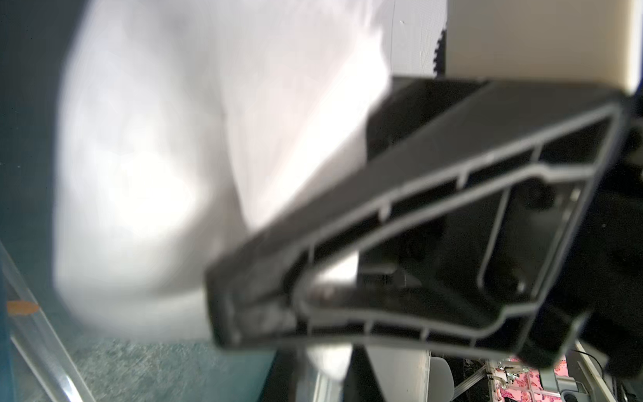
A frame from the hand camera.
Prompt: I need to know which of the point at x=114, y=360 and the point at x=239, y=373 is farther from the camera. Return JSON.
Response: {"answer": "point at x=239, y=373"}

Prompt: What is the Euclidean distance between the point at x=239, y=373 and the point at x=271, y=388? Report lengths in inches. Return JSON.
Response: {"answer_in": 9.3}

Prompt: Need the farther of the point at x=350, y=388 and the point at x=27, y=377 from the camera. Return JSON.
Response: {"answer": "point at x=27, y=377"}

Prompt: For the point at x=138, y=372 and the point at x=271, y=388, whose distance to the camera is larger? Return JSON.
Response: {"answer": "point at x=138, y=372"}

